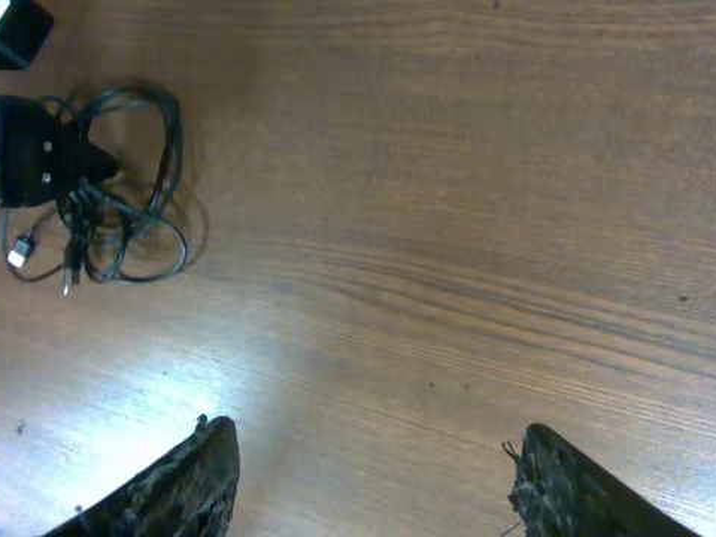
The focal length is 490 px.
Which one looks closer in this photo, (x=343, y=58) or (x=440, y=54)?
(x=440, y=54)

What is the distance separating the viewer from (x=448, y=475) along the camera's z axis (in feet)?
0.998

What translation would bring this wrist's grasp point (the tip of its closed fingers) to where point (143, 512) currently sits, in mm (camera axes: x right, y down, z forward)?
(-31, -4, -34)

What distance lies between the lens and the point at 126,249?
0.408m

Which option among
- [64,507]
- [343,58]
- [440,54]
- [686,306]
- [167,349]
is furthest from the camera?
[64,507]

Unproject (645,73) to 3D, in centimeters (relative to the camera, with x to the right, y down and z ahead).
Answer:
(15.3, -10.3, 24.7)

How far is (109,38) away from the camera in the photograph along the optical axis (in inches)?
15.89

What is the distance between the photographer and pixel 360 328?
1.063 feet

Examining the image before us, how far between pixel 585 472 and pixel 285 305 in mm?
290

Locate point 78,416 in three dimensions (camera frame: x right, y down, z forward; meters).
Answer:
(-0.249, 0.133, 0.444)

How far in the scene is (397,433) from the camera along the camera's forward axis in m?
0.317

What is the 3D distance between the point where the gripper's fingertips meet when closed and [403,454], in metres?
0.239

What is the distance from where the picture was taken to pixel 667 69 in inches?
9.55

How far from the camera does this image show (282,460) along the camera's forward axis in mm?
356

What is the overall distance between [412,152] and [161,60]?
0.726 ft

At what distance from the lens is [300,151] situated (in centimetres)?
33.5

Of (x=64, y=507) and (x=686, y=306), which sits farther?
(x=64, y=507)

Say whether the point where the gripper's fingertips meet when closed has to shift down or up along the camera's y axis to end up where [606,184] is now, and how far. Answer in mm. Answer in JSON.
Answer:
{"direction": "up", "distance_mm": 81}

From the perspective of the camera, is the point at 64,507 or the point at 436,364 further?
the point at 64,507

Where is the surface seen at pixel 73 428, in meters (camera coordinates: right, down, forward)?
(-0.255, 0.145, 0.447)

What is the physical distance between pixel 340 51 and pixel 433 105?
0.247 ft

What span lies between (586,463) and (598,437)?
0.227m

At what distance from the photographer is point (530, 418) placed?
28.1 cm

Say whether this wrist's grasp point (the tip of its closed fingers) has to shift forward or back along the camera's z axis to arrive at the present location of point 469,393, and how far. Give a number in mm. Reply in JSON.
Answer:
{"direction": "forward", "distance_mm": 201}

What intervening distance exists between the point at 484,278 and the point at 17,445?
478 mm

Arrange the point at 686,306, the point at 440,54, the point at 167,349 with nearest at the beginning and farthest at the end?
the point at 686,306 → the point at 440,54 → the point at 167,349

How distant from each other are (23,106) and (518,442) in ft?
1.178
